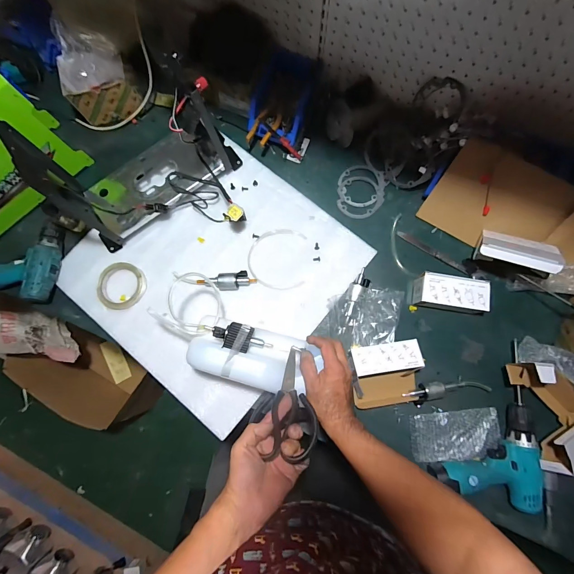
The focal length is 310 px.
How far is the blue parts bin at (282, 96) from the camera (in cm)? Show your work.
Edge pixels: (291, 51), (266, 143)
Physical span ≈ 21.7 cm
Apparent span = √((291 - 266)² + (143 - 51)²) = 95 px
Distance = focal length · physical span / apparent span = 310 · 21.7 / 95 = 70.8 cm
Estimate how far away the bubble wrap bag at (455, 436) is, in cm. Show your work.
Edge pixels: (410, 440), (500, 431)
Physical span ≈ 17.9 cm
Apparent span = √((500 - 410)² + (440 - 431)²) = 90 px
Distance = focal length · physical span / apparent span = 310 · 17.9 / 90 = 61.7 cm
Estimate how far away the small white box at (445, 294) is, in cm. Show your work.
Edge pixels: (411, 287), (490, 297)
Physical span ≈ 16.5 cm
Apparent span = √((490 - 411)² + (297 - 287)²) = 80 px
Distance = focal length · physical span / apparent span = 310 · 16.5 / 80 = 63.9 cm
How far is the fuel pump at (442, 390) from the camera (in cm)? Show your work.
Edge pixels: (406, 399), (482, 383)
Physical span ≈ 15.6 cm
Apparent span = √((482 - 406)² + (399 - 383)²) = 78 px
Distance = focal length · physical span / apparent span = 310 · 15.6 / 78 = 62.0 cm
